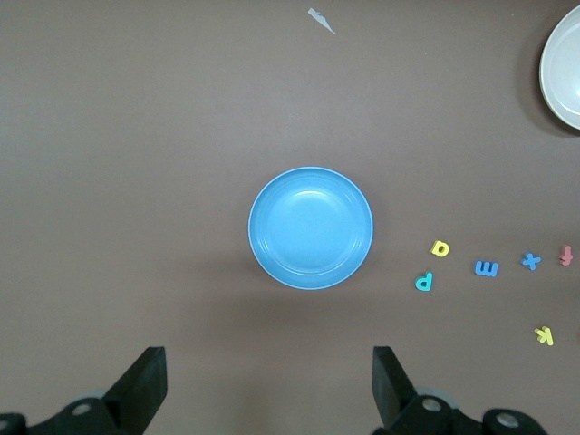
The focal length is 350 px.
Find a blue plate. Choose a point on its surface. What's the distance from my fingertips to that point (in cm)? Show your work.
Where the fingertips would meet: at (270, 354), depth: about 16.4 cm
Blue plate: at (311, 217), depth: about 57.2 cm
Ahead = object depth - fingertip depth = 57.2 - 16.4 = 40.8 cm
Right of the fingertips: about 4.0 cm
Down from the fingertips: about -6.8 cm
Distance = sqrt(ahead^2 + right^2 + down^2) = sqrt(40.8^2 + 4.0^2 + (-6.8)^2) = 41.6 cm
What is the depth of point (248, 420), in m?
0.627
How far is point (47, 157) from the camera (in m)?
0.572
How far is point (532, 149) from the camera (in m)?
0.562
